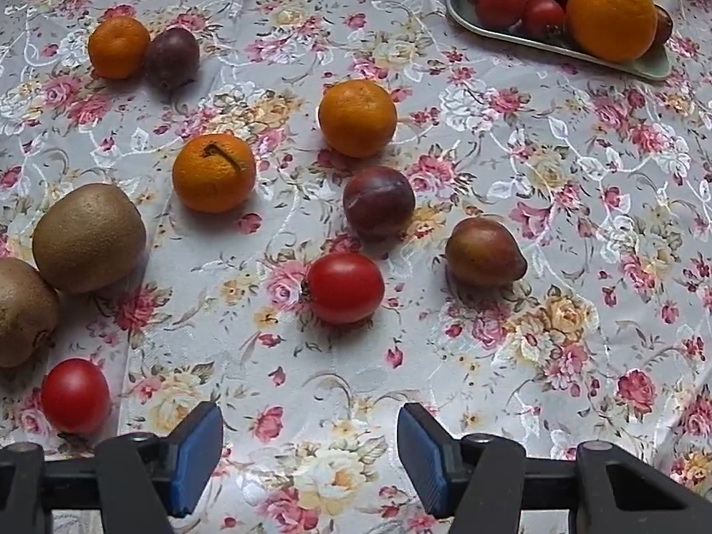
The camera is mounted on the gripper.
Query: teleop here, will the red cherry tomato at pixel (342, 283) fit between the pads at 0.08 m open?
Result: yes
